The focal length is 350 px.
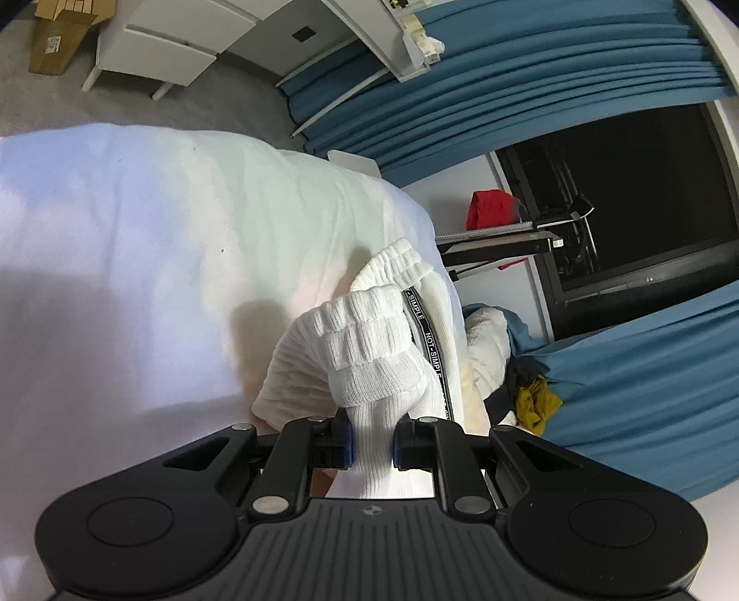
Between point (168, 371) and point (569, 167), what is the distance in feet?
7.01

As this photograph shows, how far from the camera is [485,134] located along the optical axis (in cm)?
151.6

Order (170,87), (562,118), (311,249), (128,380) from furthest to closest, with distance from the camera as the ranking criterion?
(562,118) → (170,87) → (311,249) → (128,380)

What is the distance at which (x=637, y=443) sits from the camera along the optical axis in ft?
4.86

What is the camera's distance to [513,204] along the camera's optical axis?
55.92 inches

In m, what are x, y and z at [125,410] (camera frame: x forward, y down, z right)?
(0.121, 0.040, -0.111)

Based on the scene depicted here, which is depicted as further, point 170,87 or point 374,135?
point 374,135

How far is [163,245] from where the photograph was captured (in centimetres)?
15.3

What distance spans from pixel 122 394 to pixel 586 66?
2206 mm

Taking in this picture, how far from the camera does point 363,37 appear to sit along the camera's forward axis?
1.03 meters

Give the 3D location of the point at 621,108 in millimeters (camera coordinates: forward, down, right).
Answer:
(1248, -1179, 1382)

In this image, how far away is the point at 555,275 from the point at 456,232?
2.047 ft

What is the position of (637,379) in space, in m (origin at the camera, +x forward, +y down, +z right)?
(1.460, 0.326, 1.459)

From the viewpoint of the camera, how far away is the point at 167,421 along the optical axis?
0.14 m

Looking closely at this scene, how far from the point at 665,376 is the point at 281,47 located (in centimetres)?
277.0

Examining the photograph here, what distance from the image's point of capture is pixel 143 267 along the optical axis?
141 mm

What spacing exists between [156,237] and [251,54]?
188.7 centimetres

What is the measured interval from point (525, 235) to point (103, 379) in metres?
1.19

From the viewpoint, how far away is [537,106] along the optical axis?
1.38 metres

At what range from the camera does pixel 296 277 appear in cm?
25.3

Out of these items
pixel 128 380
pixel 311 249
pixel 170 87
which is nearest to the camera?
pixel 128 380

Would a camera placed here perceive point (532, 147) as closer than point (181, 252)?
No

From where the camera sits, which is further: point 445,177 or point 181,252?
point 445,177
